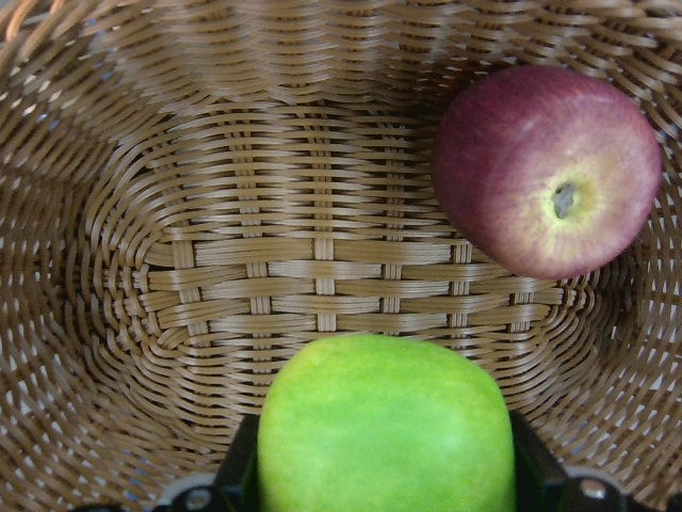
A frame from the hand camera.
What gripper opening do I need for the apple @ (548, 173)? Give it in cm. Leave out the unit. 7.9
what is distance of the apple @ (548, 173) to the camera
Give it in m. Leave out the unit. 0.163
